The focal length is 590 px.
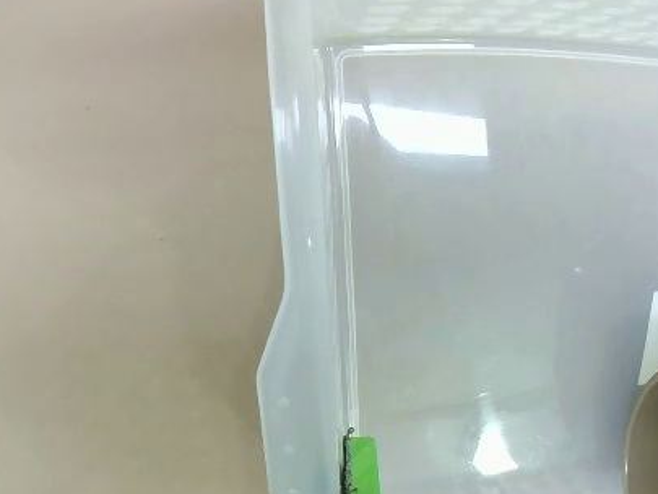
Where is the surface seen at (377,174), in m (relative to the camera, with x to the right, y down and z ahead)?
(0.016, -0.023, 0.188)

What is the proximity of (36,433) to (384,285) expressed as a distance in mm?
163

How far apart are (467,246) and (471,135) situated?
0.121ft

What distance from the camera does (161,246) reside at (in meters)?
0.201

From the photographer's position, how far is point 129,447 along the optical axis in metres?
0.224

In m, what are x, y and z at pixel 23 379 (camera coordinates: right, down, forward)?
(-0.128, 0.053, 0.219)

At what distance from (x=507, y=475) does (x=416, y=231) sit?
10.8 cm

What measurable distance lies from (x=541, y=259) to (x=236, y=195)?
107 mm

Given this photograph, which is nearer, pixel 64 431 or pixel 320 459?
pixel 320 459

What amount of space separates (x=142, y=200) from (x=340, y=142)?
7.2 cm

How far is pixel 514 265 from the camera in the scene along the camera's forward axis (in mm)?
197

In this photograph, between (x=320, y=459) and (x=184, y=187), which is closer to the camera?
(x=320, y=459)

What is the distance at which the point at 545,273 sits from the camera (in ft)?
0.645

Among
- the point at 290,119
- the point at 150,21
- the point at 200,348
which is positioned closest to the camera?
the point at 290,119

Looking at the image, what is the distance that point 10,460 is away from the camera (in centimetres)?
23.0

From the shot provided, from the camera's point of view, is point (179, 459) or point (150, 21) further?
point (179, 459)

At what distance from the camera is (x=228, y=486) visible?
226mm

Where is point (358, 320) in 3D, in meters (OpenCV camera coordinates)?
(0.010, 0.025, 0.200)

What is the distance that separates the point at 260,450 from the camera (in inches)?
8.67

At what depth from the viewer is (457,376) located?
206mm

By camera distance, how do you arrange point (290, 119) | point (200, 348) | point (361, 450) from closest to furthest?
1. point (290, 119)
2. point (361, 450)
3. point (200, 348)

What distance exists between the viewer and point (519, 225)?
0.634 ft

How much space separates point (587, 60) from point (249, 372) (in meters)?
0.162
